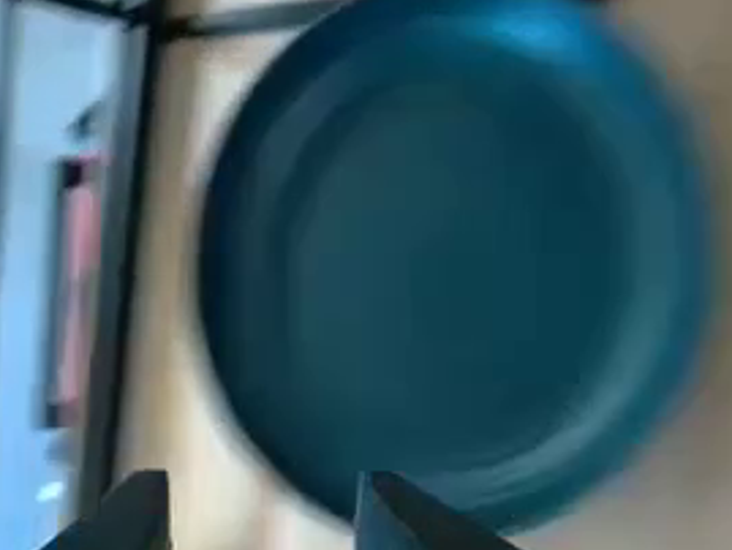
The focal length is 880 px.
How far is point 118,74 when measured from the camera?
42.3 centimetres

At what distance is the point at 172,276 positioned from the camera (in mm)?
417

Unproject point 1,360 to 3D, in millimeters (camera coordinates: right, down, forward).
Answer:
(-798, 184, 1827)

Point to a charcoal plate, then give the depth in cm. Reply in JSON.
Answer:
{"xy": [461, 243], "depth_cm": 33.5}

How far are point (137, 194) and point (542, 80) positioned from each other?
0.660ft

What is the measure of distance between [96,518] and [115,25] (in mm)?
380

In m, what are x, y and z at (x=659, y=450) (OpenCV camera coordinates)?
(0.093, 0.058, 0.303)

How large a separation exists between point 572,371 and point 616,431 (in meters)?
0.03

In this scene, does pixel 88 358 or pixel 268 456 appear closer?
pixel 268 456

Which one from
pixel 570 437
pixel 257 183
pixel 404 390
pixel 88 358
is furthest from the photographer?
pixel 88 358

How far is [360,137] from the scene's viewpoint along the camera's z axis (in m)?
0.35

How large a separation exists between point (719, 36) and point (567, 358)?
0.357 feet

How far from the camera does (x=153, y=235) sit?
1.392 ft

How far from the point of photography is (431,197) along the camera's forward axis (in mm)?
341

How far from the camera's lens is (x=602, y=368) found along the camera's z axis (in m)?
0.30

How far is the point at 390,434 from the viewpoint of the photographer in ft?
1.12

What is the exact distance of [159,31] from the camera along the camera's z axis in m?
0.42

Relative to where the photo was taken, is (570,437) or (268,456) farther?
(268,456)
